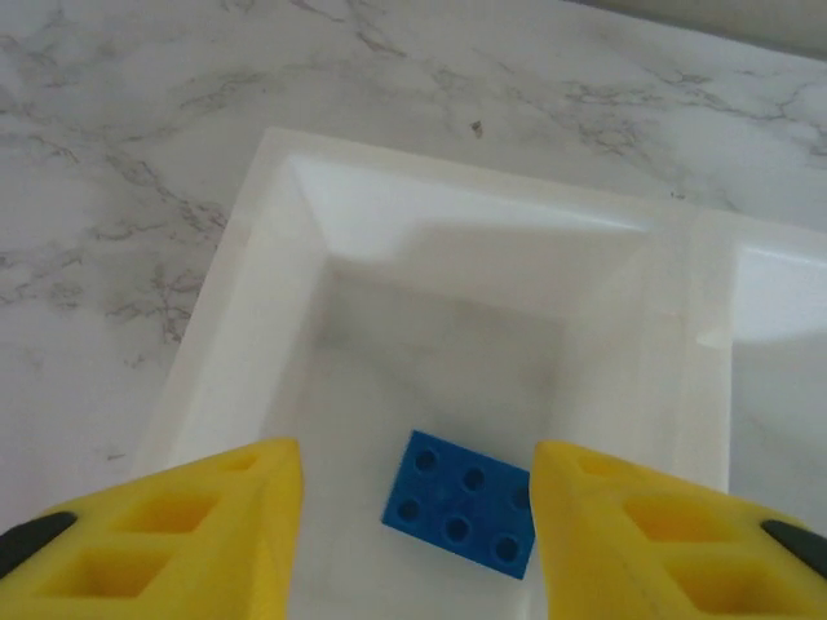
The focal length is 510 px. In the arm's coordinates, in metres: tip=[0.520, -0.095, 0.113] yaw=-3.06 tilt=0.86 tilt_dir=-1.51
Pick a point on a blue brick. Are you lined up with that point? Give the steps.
Blue brick: pixel (458, 504)
Going straight down, the gripper lands at: (412, 474)
Offset right in the picture ≈ 0.015 m
Offset up in the picture ≈ -0.009 m
Picture right, in the arm's axes = (cos(yaw), sin(yaw)) = (cos(-3.06), sin(-3.06)) = (-0.997, -0.082)
Picture up, in the arm's axes = (-sin(yaw), cos(yaw)) = (0.082, -0.997)
Move = offset right × picture right + offset up × picture up = 0.015 × (-0.997, -0.082) + (-0.009) × (0.082, -0.997) = (-0.016, 0.008) m
Target = tip + move = (0.520, -0.095) + (-0.016, 0.008) = (0.504, -0.087) m
Length of the move = √((-0.016)² + 0.008²) = 0.018 m
Lined up (within 0.02 m)? 0.018 < 0.02, so yes
